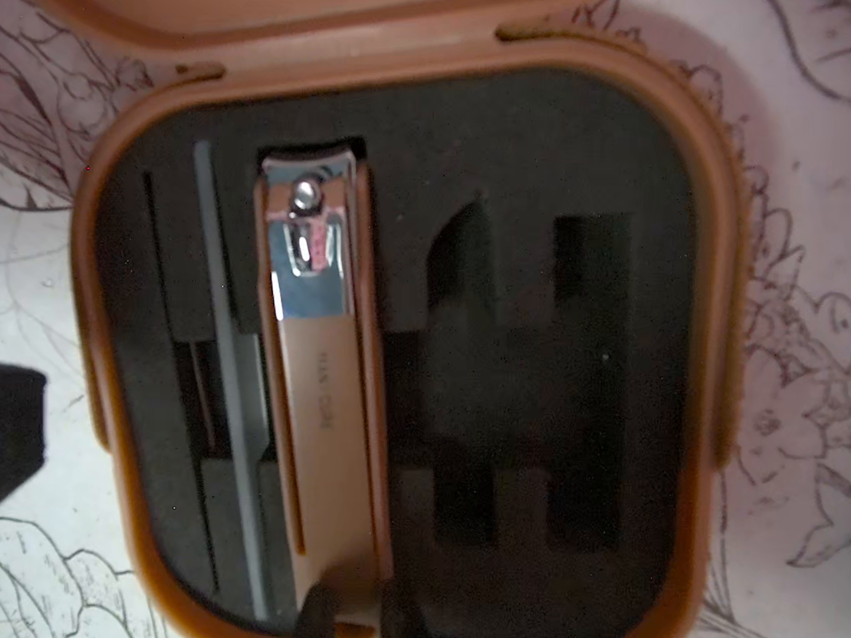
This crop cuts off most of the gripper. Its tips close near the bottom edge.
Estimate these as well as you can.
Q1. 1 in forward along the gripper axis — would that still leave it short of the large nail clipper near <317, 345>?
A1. no

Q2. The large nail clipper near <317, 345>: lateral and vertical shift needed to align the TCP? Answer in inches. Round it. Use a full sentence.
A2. Centering the claw on the large nail clipper near <317, 345> means moving it 0 in left and 2 in up.

